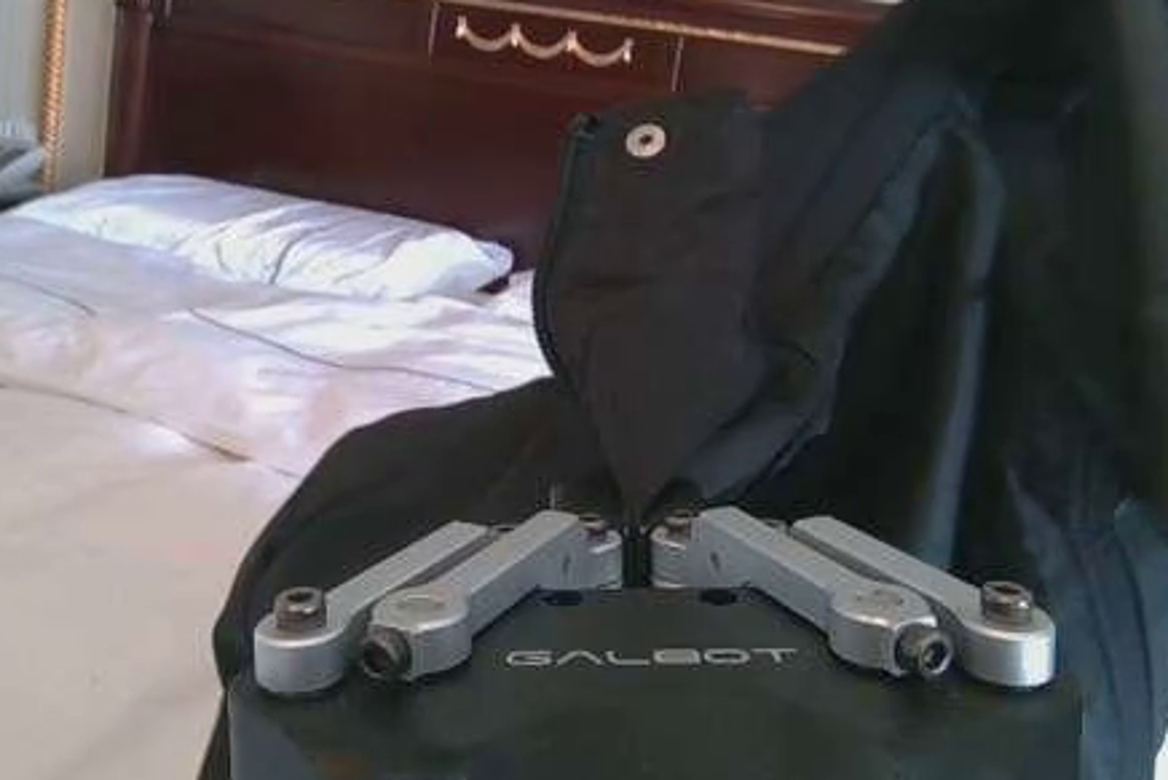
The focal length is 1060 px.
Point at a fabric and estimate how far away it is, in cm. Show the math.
Position in the image: (245, 234)
Edge pixels: (55, 195), (491, 283)
Span in the image = sqrt((491 - 55)^2 + (283 - 195)^2) = 445 px
Real span ≈ 80.0 cm
Distance = focal length * real span / span in the image = 1060 * 80.0 / 445 = 190.6 cm
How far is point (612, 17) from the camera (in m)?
1.917
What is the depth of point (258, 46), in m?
2.163
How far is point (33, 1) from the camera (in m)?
2.395
